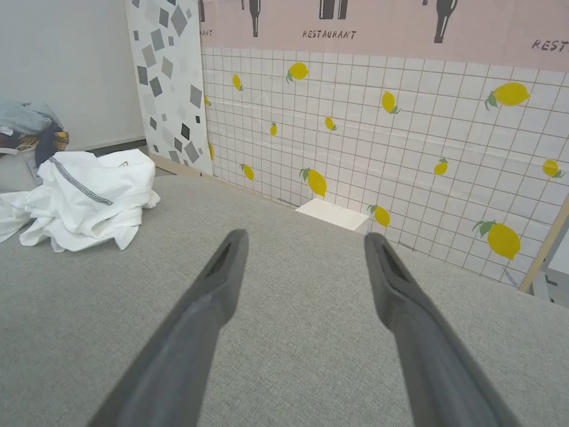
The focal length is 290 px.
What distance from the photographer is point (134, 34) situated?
4.419ft

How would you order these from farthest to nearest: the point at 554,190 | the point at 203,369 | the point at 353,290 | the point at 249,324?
the point at 554,190 > the point at 353,290 > the point at 249,324 > the point at 203,369

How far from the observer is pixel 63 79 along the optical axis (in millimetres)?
1565

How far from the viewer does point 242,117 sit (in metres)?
1.150

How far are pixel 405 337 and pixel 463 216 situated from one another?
0.848 m

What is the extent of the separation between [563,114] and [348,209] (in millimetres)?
600

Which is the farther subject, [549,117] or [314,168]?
[314,168]

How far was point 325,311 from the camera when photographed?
0.966 ft

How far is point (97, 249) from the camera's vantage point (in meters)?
0.383

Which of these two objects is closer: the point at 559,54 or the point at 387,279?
the point at 387,279

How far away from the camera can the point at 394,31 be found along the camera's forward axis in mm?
730

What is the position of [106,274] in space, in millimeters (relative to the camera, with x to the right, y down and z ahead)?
(-207, 72, 340)

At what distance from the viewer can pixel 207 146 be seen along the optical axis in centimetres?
133.9

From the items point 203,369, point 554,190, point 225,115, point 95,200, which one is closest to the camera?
point 203,369

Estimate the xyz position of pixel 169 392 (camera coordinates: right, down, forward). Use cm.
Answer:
(-2.4, 3.7, 5.9)

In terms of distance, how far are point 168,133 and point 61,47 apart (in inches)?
29.27

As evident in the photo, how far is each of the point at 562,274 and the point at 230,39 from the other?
133.7 cm

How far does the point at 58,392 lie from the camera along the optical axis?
22.6 cm

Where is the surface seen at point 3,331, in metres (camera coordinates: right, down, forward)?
(-0.271, 0.114, 0.275)

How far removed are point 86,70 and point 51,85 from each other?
197 millimetres

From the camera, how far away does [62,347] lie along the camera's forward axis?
26.0 cm

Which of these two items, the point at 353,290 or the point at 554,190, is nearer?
the point at 353,290

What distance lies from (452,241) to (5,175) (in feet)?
5.443
